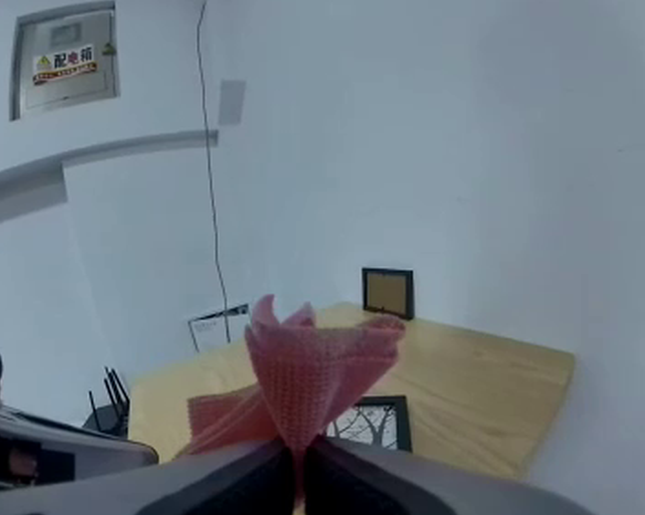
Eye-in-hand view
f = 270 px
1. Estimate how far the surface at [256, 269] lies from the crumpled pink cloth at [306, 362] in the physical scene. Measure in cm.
116.6 centimetres
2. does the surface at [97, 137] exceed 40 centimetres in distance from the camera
Yes
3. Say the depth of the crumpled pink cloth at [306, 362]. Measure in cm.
9.0 centimetres
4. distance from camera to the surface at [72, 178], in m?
0.850 metres
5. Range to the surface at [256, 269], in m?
1.219 metres
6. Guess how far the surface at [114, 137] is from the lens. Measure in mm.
906 millimetres
